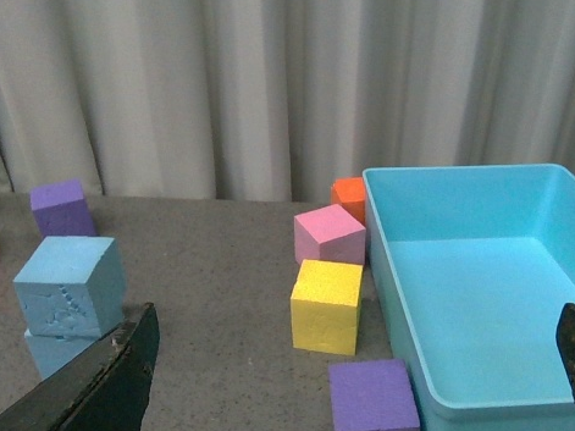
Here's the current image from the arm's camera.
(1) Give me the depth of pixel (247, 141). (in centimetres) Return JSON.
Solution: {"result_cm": 67.1}
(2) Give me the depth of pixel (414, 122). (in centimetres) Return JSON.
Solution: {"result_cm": 68.0}
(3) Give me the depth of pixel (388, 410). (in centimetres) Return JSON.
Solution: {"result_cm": 33.1}
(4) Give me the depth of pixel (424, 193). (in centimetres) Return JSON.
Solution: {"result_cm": 57.6}
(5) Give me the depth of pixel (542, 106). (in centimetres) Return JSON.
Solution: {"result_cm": 61.2}
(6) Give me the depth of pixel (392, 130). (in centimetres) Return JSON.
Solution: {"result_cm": 70.3}
